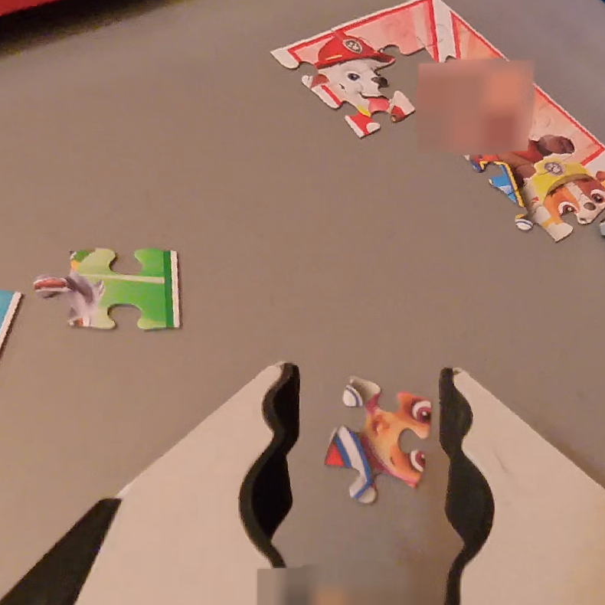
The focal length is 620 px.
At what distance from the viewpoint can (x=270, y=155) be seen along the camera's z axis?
0.305 metres

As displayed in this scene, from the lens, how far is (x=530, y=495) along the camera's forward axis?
8.8 centimetres

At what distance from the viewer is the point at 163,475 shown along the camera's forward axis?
9.9 cm

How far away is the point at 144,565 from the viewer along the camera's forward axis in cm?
8.0

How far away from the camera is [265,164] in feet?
0.988

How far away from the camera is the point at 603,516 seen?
82 mm

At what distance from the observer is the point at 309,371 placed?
23.9 centimetres

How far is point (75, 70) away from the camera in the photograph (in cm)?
32.0
